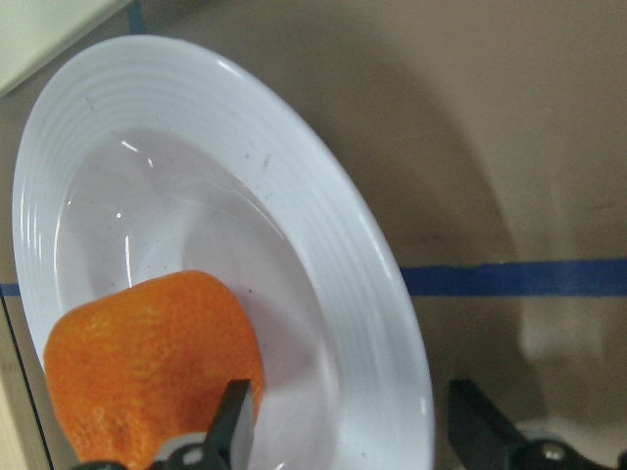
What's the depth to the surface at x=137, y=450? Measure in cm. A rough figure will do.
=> 13 centimetres
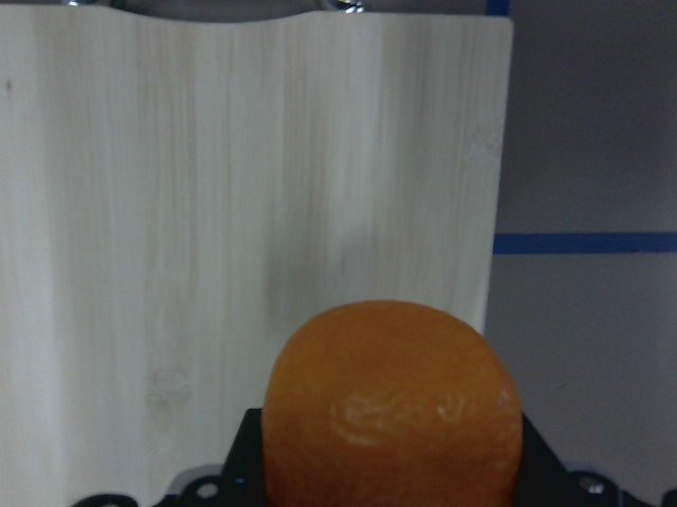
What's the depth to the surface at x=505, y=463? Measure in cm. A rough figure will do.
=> 13 centimetres
